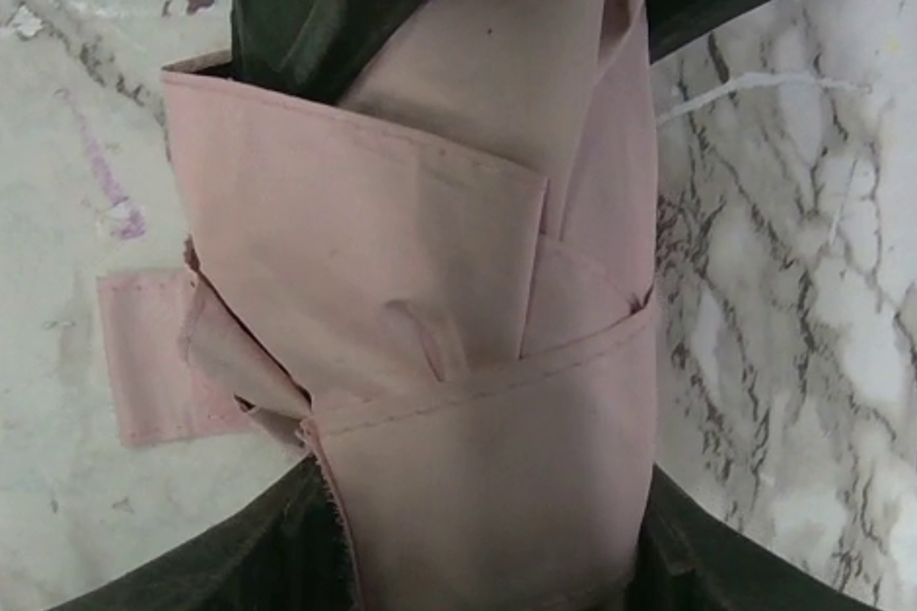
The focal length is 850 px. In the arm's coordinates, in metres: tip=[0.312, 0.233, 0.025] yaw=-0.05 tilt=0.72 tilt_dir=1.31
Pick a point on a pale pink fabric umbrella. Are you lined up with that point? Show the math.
Pale pink fabric umbrella: pixel (403, 312)
Going straight down, the gripper lands at: (485, 462)
Error right in the picture ≈ -0.015 m
Error up in the picture ≈ 0.033 m
Picture right, in the arm's axes = (cos(yaw), sin(yaw)) = (cos(-0.05), sin(-0.05)) = (0.999, -0.050)
Picture up, in the arm's axes = (-sin(yaw), cos(yaw)) = (0.050, 0.999)
Move = error right × picture right + error up × picture up = -0.015 × (0.999, -0.050) + 0.033 × (0.050, 0.999) = (-0.013, 0.034) m
Goal = tip + move = (0.312, 0.233) + (-0.013, 0.034) = (0.299, 0.267) m
Length of the move = √((-0.013)² + 0.034²) = 0.036 m
Lined up (within 0.02 m)? 0.036 ≥ 0.02, so no
